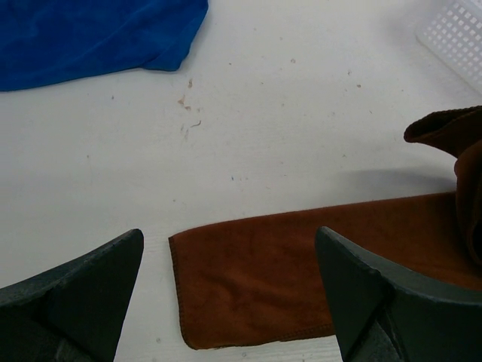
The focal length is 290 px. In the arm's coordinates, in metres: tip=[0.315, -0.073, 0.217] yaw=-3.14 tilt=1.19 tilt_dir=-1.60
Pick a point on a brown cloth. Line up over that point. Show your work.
Brown cloth: pixel (250, 286)
Spot straight below the gripper: (222, 264)
Error right in the image ~ 0.032 m
Error up in the image ~ -0.023 m
Image right, in the arm's axes = (cos(yaw), sin(yaw)) = (cos(-3.14), sin(-3.14)) = (-1.000, -0.002)
Image up, in the arm's axes = (-sin(yaw), cos(yaw)) = (0.002, -1.000)
Move = error right * image right + error up * image up = 0.032 * (-1.000, -0.002) + (-0.023) * (0.002, -1.000) = (-0.032, 0.023) m
Target = tip + move = (0.315, -0.073) + (-0.032, 0.023) = (0.283, -0.050) m
Length of the move = sqrt((-0.032)**2 + 0.023**2) = 0.039 m
Lined up to begin with (within 0.02 m)? 0.039 >= 0.02, so no
